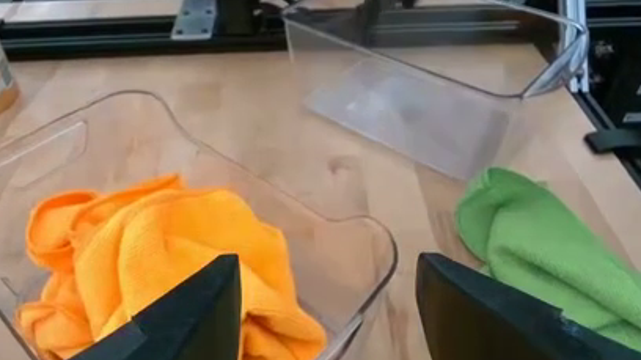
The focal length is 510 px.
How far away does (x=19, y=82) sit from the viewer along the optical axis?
0.585 m

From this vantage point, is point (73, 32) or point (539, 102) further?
point (73, 32)

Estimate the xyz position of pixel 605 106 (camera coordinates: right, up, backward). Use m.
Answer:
(0.380, 0.098, -0.713)

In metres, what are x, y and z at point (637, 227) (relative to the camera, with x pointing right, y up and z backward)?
(0.252, -0.038, -0.423)

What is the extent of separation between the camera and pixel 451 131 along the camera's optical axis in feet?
1.455

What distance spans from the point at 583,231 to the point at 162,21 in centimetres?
54.4

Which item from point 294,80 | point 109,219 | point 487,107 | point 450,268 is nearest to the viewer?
point 450,268

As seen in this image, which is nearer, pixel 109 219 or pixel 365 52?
pixel 109 219

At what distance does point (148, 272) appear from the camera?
27.5 centimetres

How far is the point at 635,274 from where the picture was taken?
32.4 cm

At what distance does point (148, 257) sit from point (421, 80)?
0.868 feet

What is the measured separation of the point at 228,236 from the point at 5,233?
228 millimetres

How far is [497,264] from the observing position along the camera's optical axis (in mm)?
360

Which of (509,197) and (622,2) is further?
(622,2)

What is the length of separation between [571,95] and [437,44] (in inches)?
6.54

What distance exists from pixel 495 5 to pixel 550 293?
424 millimetres

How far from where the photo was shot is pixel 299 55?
1.687 feet

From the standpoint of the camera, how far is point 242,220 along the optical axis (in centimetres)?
32.4

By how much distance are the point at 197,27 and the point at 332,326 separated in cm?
43.8

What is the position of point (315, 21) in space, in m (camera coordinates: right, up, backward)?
(-0.007, 0.172, -0.561)

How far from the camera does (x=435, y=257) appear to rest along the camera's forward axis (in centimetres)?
10.6

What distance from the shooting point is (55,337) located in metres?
0.275

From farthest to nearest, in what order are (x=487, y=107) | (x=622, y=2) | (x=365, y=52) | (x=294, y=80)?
(x=622, y=2), (x=294, y=80), (x=365, y=52), (x=487, y=107)
